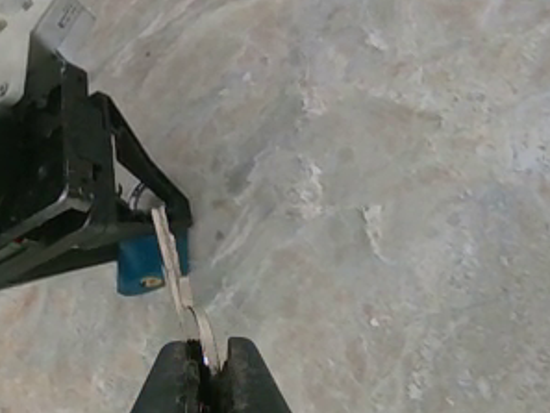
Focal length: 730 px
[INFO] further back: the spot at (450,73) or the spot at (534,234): The spot at (450,73)
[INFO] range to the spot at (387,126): 31.3 cm
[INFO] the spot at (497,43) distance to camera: 29.9 cm
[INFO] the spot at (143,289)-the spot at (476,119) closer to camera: The spot at (476,119)
